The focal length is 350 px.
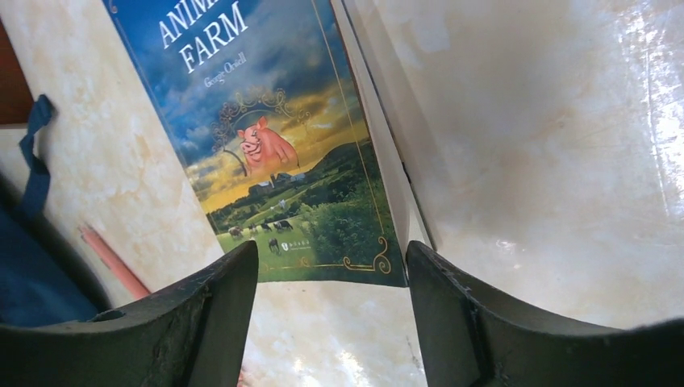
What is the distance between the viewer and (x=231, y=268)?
0.347 feet

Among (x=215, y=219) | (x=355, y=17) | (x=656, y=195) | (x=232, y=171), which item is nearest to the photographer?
(x=656, y=195)

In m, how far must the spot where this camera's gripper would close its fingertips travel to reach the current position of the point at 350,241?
0.021

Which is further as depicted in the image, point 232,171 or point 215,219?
point 215,219

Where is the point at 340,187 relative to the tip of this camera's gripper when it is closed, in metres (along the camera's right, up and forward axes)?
(0.003, 0.024, 0.012)

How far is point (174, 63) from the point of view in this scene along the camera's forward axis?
0.630 feet

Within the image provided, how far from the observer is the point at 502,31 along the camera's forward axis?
0.413 ft

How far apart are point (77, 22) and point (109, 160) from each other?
0.341ft

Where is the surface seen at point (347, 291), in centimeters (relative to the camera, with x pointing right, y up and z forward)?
(0.3, -5.8, 21.0)

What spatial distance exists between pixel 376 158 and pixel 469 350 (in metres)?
0.089

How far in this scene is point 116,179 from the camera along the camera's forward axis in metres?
0.293

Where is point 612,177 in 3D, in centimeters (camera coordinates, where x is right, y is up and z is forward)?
(9.8, 0.7, 12.5)

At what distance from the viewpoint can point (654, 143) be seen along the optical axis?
11.7 cm

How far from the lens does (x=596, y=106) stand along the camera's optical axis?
0.395 ft

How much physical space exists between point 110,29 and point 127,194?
0.131 metres

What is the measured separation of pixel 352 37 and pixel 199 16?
81 mm

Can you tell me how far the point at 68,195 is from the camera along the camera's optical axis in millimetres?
350

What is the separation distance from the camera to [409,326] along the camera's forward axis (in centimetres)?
19.7

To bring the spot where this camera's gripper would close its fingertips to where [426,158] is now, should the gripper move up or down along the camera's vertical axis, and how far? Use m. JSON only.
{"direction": "up", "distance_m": 0.037}

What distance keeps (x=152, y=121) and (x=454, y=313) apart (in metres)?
0.238

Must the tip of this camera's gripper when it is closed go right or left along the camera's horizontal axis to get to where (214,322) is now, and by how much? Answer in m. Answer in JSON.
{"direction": "left", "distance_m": 0.030}

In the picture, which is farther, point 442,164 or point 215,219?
point 215,219

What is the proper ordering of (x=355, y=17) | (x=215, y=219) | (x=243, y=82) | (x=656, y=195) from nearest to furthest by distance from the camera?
1. (x=656, y=195)
2. (x=355, y=17)
3. (x=243, y=82)
4. (x=215, y=219)

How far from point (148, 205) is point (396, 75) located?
0.762 ft

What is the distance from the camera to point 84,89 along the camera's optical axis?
26.9 centimetres

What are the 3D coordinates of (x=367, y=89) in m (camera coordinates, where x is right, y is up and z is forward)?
(0.011, 0.047, 0.154)

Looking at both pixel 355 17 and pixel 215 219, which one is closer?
pixel 355 17
